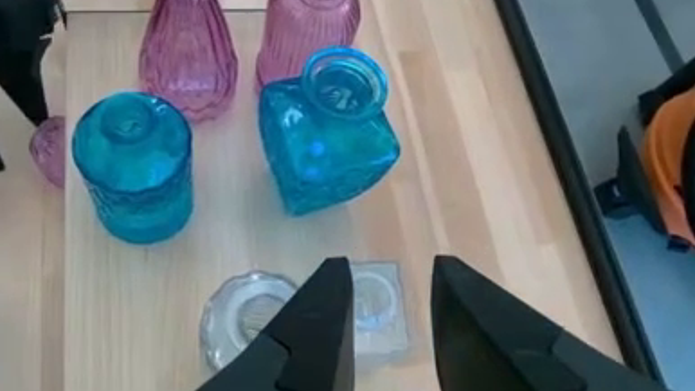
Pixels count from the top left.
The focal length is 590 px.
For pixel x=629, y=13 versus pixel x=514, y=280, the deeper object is pixel x=629, y=13.
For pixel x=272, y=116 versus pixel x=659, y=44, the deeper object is pixel x=659, y=44.
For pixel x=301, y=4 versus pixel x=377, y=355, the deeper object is pixel x=301, y=4.
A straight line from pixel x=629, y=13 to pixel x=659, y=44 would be 15.0cm long.
